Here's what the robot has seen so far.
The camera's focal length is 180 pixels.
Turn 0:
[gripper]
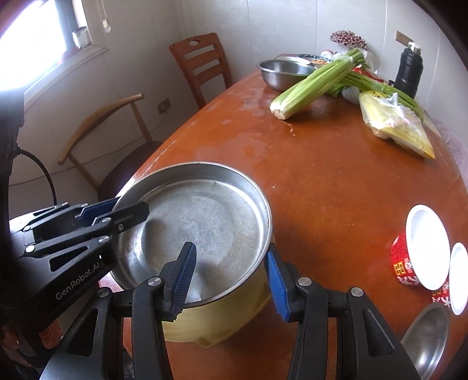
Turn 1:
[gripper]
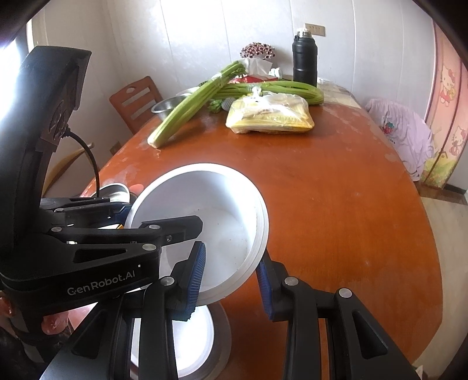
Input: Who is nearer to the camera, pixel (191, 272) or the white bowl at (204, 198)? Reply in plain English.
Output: Pixel (191, 272), by the look of it.
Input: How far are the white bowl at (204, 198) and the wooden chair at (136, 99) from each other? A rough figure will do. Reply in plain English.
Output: 121 cm or so.
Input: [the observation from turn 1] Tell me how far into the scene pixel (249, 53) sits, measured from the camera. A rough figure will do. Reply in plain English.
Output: Around 71 cm.
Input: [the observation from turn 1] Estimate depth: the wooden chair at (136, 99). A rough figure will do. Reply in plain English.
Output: The depth is 96 cm.
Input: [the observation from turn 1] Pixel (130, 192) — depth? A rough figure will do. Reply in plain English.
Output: Maybe 29 cm.
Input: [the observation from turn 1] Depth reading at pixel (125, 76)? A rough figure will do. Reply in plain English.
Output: Looks like 100 cm.
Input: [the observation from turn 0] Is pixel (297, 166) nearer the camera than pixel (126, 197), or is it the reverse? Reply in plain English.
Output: The nearer one is pixel (126, 197).
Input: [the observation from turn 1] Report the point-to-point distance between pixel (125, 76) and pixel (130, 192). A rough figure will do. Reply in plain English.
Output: About 138 cm.
